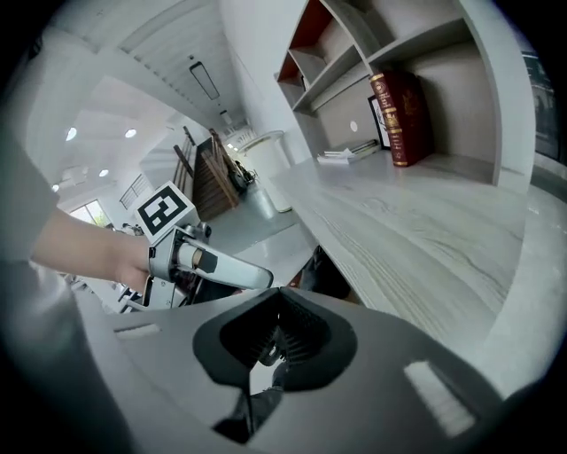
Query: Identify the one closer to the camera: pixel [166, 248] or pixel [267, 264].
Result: pixel [166, 248]
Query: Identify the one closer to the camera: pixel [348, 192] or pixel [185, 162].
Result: pixel [348, 192]
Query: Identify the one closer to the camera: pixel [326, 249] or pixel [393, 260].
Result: pixel [393, 260]
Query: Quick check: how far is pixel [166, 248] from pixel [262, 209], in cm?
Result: 174.5 cm
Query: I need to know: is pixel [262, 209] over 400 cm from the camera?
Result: no
